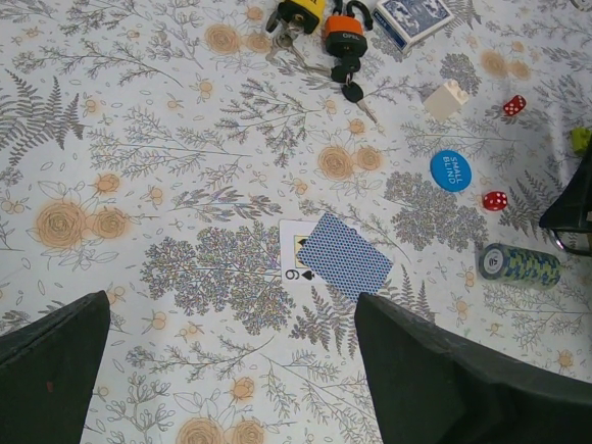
the round blue disc offset from gripper (L/R)	right by 23.8cm
fingertip advance needed to reach the round blue disc	30.8cm
